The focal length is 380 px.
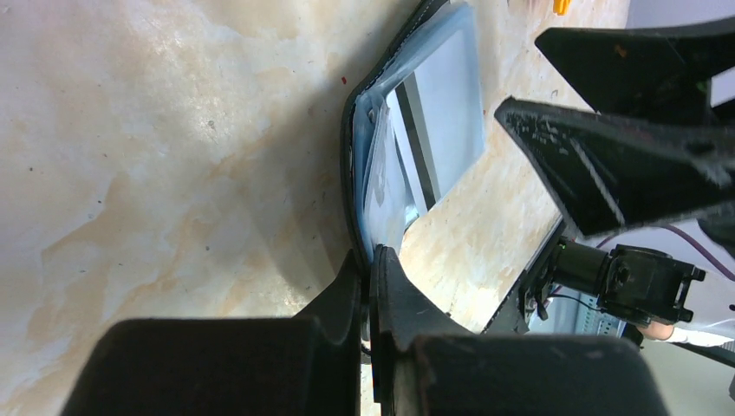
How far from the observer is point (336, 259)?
18.9 cm

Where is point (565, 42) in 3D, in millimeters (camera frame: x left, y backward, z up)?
(-111, -215, 96)

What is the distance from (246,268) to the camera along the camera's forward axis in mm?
149

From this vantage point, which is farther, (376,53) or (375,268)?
(376,53)

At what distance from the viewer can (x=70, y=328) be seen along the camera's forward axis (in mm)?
108

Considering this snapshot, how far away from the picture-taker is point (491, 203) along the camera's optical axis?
0.320 m

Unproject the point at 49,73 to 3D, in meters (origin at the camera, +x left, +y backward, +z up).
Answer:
(0.079, -0.091, 0.033)

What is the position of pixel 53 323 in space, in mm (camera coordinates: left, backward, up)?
(91, -105, -33)

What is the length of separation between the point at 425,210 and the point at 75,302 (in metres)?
0.150

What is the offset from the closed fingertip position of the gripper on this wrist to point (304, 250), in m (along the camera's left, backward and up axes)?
(0.031, -0.022, 0.000)

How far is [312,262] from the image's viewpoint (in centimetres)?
17.7

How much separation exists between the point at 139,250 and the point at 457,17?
15.6 cm

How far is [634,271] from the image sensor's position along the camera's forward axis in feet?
1.405

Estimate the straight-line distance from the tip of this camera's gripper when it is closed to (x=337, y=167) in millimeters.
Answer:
48

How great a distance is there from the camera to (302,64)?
0.473 ft

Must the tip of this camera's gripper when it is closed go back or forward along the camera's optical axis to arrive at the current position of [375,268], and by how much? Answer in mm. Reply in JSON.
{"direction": "back", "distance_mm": 25}

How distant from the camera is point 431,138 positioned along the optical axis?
18.0 cm

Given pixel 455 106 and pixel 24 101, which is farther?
pixel 455 106

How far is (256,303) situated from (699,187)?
0.190 meters

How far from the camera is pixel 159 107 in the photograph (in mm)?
111

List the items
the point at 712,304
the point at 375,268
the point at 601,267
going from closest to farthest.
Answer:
the point at 375,268 < the point at 712,304 < the point at 601,267

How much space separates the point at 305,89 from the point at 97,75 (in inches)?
2.73

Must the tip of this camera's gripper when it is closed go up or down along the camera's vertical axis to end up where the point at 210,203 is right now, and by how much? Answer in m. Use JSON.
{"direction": "up", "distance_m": 0.021}

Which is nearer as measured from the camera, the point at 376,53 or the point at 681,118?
the point at 376,53

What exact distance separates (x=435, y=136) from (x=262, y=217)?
0.295 feet

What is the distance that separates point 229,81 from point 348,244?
0.099m

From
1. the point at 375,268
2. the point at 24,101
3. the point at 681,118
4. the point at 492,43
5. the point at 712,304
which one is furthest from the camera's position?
the point at 712,304
